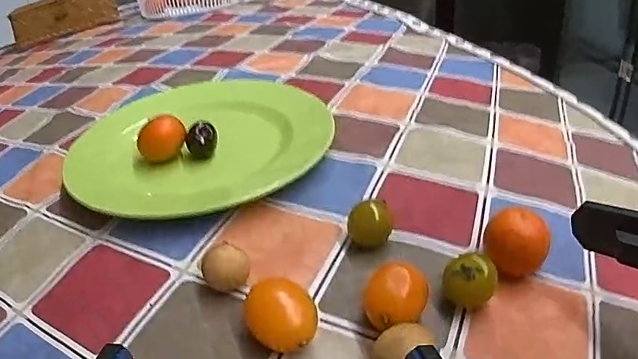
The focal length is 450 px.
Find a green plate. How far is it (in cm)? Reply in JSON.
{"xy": [275, 131], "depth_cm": 36.8}
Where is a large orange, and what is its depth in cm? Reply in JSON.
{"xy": [514, 233], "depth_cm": 21.4}
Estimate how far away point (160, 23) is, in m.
0.80
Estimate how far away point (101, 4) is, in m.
0.87
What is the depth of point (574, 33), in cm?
111.5
